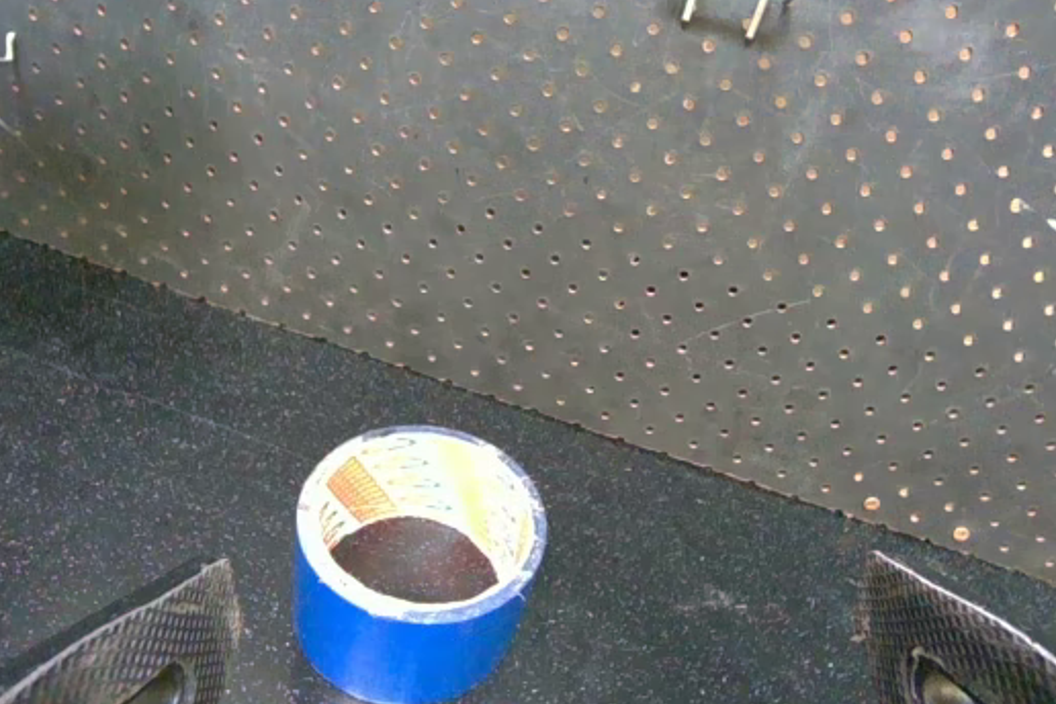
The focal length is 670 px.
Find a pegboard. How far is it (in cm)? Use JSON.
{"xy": [809, 250], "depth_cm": 31.9}
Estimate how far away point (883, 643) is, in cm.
9.2
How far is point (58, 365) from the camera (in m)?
0.323
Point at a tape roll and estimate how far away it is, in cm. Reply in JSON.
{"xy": [404, 651], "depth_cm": 21.3}
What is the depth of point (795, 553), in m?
0.341
